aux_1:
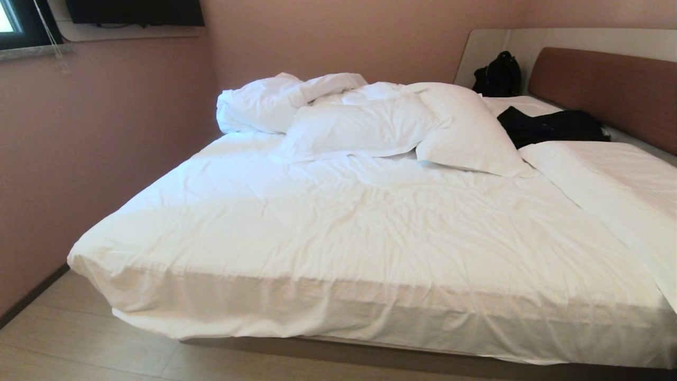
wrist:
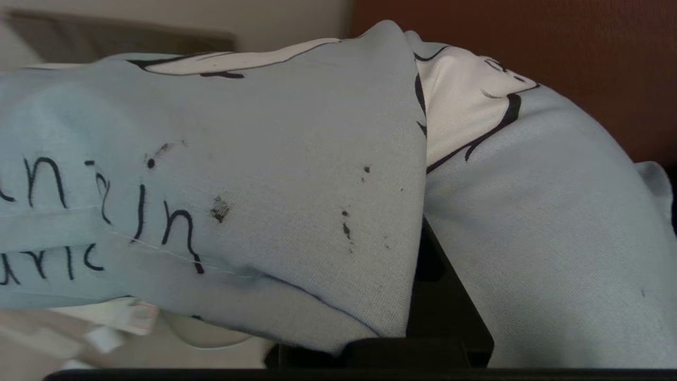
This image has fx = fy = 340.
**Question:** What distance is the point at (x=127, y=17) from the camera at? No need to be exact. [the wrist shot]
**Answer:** About 39 centimetres from the camera.

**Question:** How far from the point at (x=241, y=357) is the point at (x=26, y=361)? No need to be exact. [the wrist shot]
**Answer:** roughly 28 centimetres

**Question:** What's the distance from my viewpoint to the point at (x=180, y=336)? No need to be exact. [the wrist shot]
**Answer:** About 45 centimetres from the camera.

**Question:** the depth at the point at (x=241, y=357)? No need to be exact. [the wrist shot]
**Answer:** About 45 centimetres from the camera.

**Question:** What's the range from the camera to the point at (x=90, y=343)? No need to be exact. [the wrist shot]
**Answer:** Depth: 44 centimetres.

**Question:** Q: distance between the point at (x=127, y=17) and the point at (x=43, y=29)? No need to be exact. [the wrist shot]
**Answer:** Estimated: 11 centimetres.

